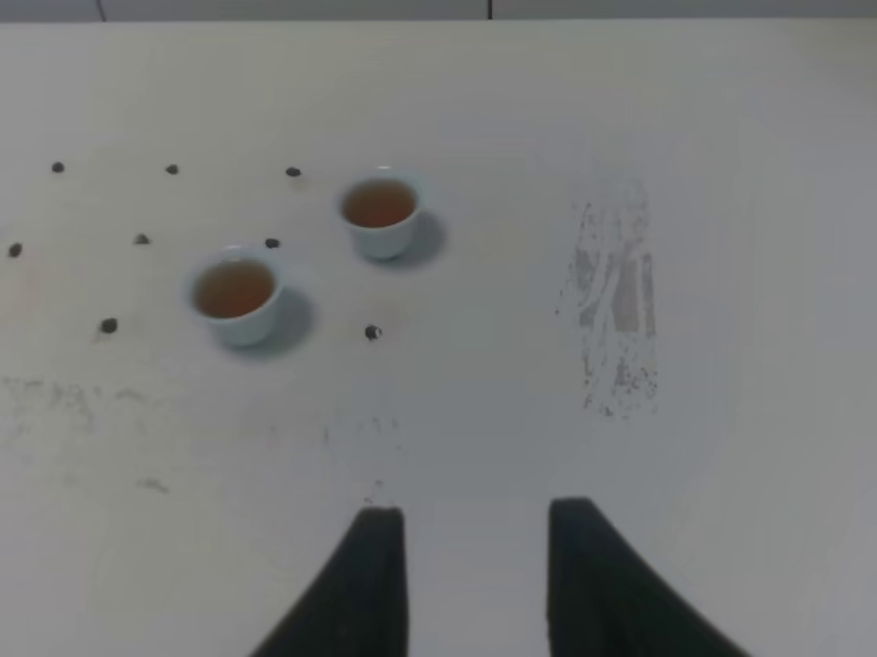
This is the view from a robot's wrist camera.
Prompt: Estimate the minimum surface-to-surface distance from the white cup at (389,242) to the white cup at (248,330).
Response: 4.8 cm.

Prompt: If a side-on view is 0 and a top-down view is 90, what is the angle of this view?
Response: 50 degrees.

